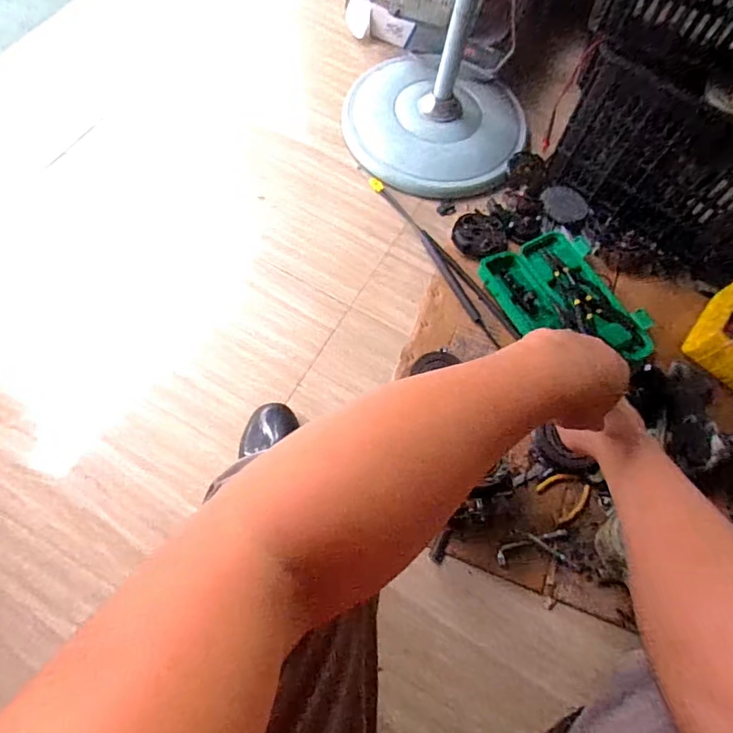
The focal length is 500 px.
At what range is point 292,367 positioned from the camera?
2.875ft

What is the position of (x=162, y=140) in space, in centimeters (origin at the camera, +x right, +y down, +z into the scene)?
(-43.4, -48.2, 106.0)

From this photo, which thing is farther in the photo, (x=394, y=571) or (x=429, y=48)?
(x=429, y=48)

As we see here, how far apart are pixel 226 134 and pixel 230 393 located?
59.8 cm

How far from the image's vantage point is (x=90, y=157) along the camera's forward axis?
103.4cm

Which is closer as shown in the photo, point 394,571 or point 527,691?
point 394,571

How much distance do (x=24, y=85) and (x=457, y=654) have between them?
1454 mm

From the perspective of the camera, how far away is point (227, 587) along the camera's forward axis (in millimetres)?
193

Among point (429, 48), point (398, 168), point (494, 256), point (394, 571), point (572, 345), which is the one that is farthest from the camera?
point (429, 48)

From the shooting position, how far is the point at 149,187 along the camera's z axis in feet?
3.395

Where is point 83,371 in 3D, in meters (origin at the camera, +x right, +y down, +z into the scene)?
(-0.485, 0.009, 0.855)

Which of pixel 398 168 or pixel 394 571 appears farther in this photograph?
pixel 398 168

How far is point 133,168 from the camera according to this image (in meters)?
1.042

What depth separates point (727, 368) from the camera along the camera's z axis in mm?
872

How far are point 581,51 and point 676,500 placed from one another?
858mm

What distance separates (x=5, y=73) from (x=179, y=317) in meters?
0.808

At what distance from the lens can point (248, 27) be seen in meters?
1.262

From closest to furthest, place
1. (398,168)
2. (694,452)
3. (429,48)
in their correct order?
(694,452) → (398,168) → (429,48)

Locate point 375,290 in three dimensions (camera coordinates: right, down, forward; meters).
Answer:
(0.017, -0.143, 0.943)

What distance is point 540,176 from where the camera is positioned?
1.043 metres

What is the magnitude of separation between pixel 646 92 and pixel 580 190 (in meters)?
0.203

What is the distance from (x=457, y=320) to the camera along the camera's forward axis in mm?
915

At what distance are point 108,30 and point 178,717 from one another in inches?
60.26
